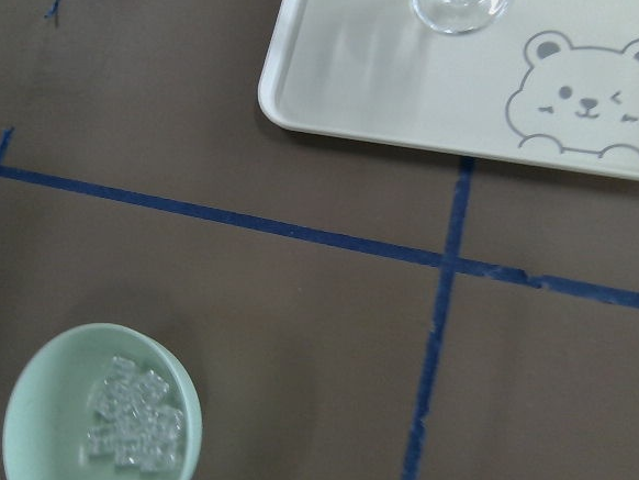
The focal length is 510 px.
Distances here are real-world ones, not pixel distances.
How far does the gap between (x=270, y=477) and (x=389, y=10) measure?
351 millimetres

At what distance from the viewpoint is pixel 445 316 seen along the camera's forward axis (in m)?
0.34

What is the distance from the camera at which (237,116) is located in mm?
404

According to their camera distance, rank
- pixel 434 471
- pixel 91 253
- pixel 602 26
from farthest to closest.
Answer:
pixel 91 253, pixel 602 26, pixel 434 471

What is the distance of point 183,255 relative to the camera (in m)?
0.39

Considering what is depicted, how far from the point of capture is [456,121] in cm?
36.0

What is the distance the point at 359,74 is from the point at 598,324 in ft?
0.78

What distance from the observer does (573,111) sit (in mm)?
344

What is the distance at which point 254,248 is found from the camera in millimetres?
378

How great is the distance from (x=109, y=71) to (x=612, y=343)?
0.44 m

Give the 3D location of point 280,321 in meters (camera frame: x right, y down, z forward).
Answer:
(-0.028, 0.058, 0.363)

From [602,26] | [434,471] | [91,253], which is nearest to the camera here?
[434,471]

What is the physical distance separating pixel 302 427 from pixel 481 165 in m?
0.22

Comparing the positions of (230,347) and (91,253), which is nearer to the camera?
(230,347)

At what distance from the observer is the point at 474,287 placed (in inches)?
13.26

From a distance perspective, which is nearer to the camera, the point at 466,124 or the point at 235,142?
the point at 466,124

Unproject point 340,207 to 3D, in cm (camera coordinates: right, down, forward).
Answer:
(1.6, -2.4, 36.9)

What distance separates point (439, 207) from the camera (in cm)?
35.3

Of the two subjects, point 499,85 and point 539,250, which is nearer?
point 539,250

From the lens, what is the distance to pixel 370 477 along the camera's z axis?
32.8 cm

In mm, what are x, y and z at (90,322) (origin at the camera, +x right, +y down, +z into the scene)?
(-179, 64, 397)

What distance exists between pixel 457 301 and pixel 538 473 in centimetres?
11.2

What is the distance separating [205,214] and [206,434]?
0.16 metres
